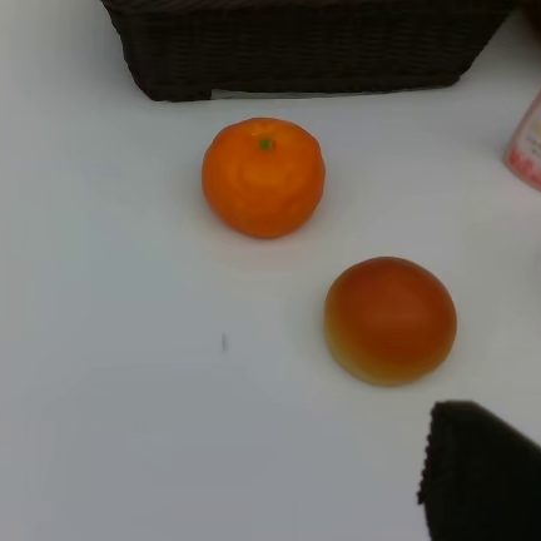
TCP centering move for the brown basket at x=234, y=15 (inches; count right and up as positive):
+1.2, +1.0
gripper tip distance to the round fruit at x=262, y=165 (inches):
11.9
the brown basket at x=234, y=15 z-depth (inches):
17.3
the pink bottle distance (gripper tips) (inches):
15.2
